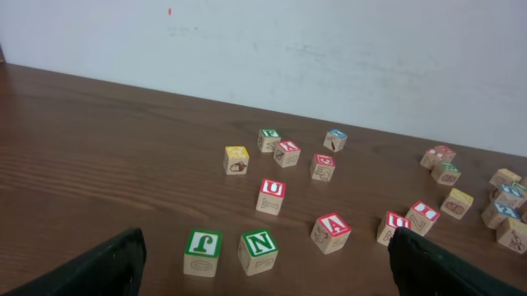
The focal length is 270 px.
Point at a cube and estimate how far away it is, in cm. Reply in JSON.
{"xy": [202, 252], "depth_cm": 23.9}
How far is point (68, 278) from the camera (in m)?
0.06
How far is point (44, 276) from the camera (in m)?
0.06
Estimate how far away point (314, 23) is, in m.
0.53
